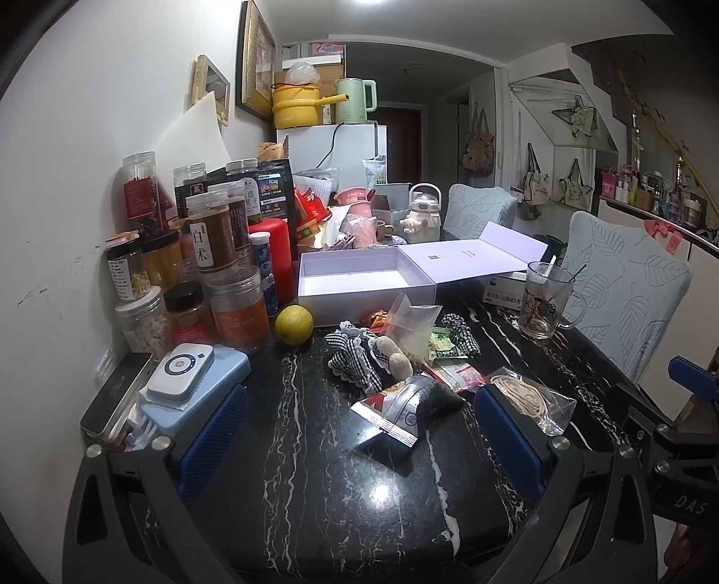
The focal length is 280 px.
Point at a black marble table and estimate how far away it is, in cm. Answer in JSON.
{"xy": [323, 467], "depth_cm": 22.3}
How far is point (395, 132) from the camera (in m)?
3.506
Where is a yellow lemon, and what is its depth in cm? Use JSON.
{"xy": [295, 325], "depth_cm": 37.1}
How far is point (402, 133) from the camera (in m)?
3.510
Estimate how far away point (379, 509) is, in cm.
18.4
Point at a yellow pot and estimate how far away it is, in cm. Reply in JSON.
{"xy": [299, 105], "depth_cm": 96.4}
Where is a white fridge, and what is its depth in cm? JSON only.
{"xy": [359, 148], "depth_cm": 113.0}
